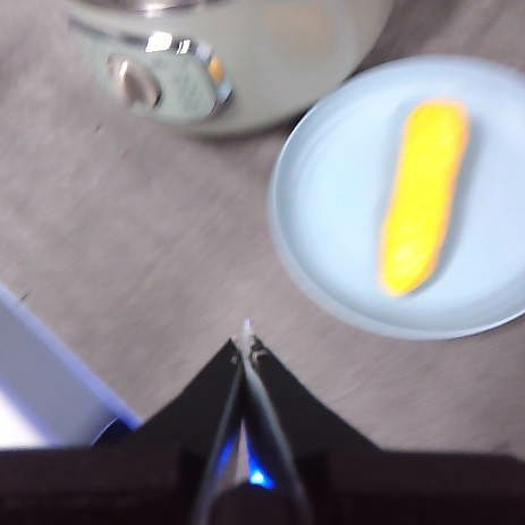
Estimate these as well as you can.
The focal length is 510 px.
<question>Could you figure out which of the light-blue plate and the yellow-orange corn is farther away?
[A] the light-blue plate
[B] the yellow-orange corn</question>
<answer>A</answer>
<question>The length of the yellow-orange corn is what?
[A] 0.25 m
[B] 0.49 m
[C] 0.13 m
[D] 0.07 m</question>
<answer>C</answer>
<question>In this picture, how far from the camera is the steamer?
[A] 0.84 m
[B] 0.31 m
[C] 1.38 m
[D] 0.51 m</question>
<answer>B</answer>
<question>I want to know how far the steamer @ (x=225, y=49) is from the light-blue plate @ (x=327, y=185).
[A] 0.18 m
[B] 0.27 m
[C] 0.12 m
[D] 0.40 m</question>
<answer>C</answer>
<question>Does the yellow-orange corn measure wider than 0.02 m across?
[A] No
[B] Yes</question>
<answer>B</answer>
